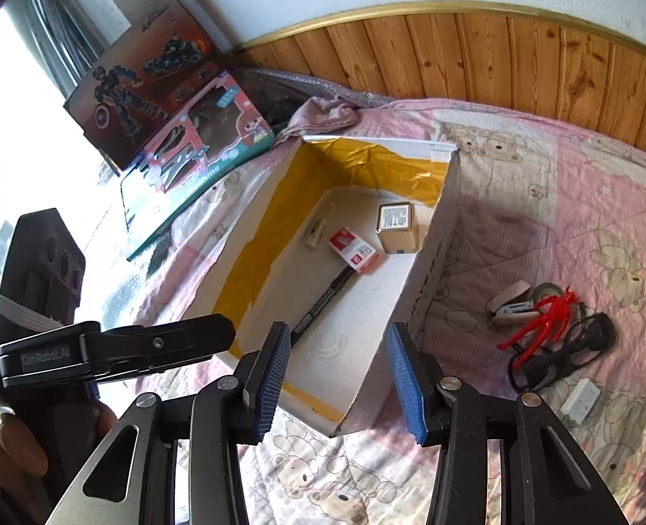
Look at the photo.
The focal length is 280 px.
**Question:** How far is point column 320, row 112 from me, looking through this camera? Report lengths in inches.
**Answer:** 22.6

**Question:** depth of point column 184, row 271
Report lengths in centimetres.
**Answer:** 52.4

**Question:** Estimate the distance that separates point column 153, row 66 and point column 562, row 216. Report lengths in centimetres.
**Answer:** 95.4

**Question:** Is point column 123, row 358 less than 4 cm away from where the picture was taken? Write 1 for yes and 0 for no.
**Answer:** 0

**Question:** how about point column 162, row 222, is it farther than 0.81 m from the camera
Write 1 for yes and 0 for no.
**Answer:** 0

